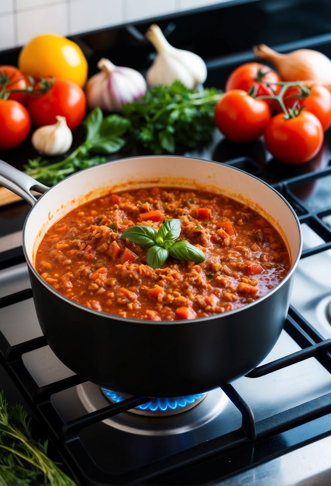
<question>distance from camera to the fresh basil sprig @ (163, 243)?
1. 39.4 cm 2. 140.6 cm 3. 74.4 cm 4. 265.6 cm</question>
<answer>3. 74.4 cm</answer>
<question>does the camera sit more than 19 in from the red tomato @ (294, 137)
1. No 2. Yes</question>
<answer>2. Yes</answer>
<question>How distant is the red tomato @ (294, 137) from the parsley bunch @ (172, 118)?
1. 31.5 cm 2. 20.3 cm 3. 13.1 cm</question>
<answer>3. 13.1 cm</answer>
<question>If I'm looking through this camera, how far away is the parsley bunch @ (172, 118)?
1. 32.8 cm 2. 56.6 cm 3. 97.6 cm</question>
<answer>3. 97.6 cm</answer>
